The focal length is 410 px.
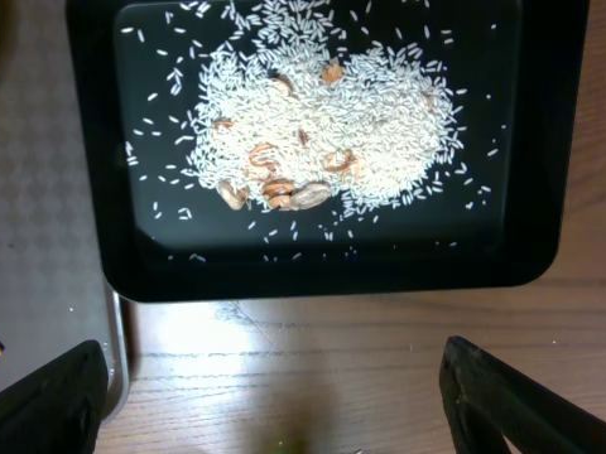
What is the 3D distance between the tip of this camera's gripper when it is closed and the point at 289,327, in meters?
0.206

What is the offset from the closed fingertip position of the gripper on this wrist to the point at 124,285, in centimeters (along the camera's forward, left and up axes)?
(14.8, 10.0, -0.2)

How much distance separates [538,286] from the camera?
307mm

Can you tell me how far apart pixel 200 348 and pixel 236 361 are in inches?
1.13

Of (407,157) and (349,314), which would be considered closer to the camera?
(407,157)

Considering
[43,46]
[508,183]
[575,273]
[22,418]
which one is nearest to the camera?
[22,418]

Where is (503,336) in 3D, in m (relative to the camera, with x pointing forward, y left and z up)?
(0.314, -0.146, -0.080)

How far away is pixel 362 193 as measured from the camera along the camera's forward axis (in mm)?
275

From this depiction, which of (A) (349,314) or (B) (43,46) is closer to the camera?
(B) (43,46)

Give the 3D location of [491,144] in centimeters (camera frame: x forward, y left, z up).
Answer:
(27.7, -12.2, 5.4)

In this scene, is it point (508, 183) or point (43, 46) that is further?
point (508, 183)

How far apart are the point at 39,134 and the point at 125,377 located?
0.177m

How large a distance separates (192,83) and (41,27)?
0.317 ft

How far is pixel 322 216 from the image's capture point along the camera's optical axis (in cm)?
27.7

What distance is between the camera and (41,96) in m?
0.241

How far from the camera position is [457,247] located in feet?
0.958

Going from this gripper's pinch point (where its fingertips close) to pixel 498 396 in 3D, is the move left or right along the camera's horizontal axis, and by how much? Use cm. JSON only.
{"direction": "right", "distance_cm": 4.2}

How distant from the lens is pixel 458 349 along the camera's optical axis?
0.294ft

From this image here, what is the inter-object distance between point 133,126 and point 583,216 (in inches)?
12.13

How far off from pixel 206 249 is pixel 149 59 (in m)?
0.126

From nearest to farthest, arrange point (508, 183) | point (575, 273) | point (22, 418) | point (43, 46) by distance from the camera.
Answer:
point (22, 418) → point (43, 46) → point (508, 183) → point (575, 273)

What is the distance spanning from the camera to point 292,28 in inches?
9.73

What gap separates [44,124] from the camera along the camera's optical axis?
0.245 meters

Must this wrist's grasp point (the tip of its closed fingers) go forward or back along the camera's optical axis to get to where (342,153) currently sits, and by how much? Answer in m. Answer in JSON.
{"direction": "forward", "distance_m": 0.171}

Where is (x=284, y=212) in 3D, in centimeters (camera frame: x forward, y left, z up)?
(27.4, 1.3, 1.0)

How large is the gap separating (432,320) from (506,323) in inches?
2.17

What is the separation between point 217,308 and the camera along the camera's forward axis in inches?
11.33
